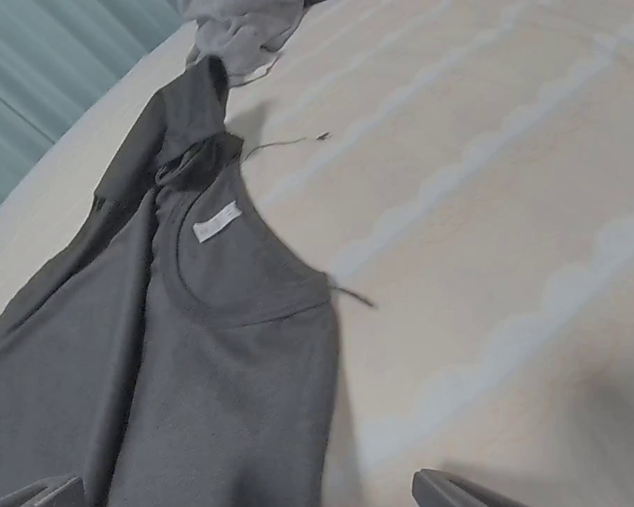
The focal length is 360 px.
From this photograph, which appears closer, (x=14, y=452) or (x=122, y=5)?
(x=14, y=452)

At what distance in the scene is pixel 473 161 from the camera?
17.0 centimetres

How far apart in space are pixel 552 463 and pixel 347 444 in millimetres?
66

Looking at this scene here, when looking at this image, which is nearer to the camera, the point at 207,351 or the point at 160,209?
the point at 207,351

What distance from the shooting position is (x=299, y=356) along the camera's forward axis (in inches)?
5.67

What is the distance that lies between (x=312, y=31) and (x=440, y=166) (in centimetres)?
28.8

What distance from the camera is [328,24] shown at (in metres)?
0.366

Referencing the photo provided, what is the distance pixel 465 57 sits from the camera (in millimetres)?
222

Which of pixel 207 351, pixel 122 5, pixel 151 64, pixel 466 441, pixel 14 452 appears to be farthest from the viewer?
pixel 122 5

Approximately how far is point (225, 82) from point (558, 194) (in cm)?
22.7

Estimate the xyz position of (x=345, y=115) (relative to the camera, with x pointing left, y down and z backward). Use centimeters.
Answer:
(-2.0, -9.1, -24.1)

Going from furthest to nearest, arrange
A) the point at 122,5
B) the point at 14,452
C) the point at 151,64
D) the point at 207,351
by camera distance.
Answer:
the point at 122,5
the point at 151,64
the point at 14,452
the point at 207,351

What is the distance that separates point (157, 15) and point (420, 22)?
1403mm

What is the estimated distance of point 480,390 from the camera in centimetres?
11.1

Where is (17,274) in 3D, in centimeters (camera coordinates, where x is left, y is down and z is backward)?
(43.5, 2.0, -41.8)

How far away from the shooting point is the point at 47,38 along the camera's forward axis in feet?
3.562

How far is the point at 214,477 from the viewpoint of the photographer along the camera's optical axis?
0.120 metres

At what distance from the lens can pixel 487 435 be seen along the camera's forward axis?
0.102 meters

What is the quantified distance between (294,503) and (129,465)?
0.088 m

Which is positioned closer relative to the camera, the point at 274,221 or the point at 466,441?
the point at 466,441

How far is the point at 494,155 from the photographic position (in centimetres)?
16.6

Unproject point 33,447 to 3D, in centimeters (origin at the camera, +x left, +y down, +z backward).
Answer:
(19.3, 13.3, -17.9)
